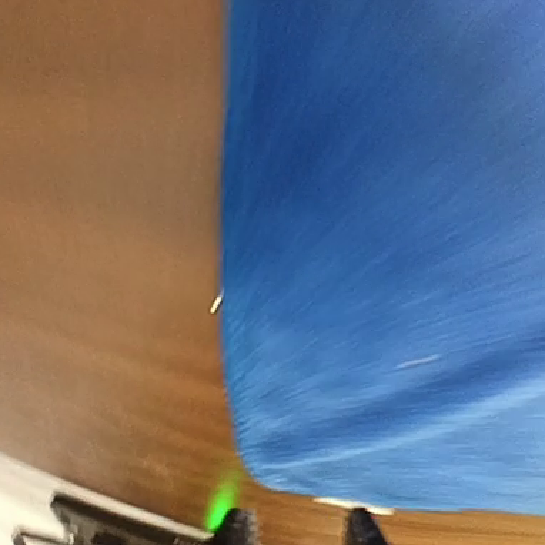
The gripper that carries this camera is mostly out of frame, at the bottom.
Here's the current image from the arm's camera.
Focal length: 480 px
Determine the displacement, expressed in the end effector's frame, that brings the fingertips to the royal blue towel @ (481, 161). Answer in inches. 1.5 in right, then 2.8 in up, then 1.3 in forward
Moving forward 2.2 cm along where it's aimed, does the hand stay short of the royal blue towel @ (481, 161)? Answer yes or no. yes
